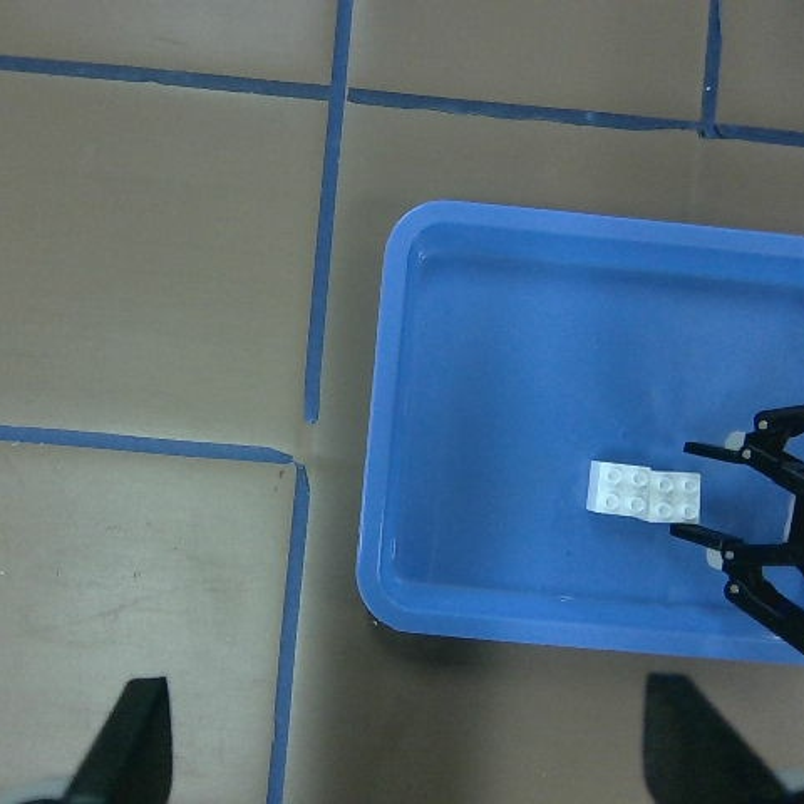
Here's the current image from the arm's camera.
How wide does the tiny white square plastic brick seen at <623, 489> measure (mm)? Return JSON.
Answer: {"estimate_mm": 33}
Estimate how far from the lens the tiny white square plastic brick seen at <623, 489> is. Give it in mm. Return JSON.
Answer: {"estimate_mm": 488}
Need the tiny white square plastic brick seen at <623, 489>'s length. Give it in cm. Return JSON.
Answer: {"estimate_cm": 6.9}
